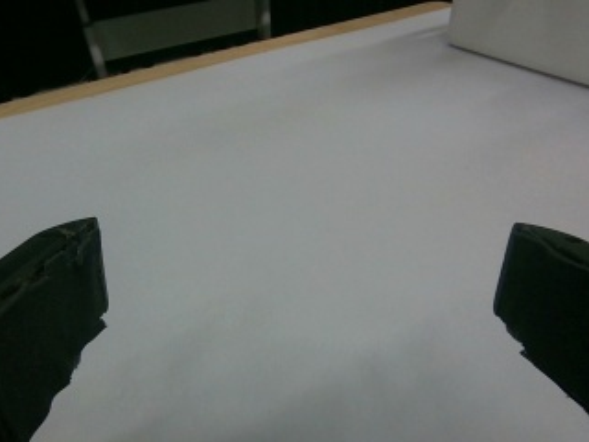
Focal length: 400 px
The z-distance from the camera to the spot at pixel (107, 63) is 155.7 cm.
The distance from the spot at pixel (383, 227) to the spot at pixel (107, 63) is 167.8 cm.
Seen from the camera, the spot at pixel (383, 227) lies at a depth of 23.3 cm.
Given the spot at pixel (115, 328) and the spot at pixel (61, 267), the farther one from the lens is the spot at pixel (115, 328).
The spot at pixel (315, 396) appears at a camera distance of 15.7 cm.
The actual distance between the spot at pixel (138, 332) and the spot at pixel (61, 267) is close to 11.8 cm.
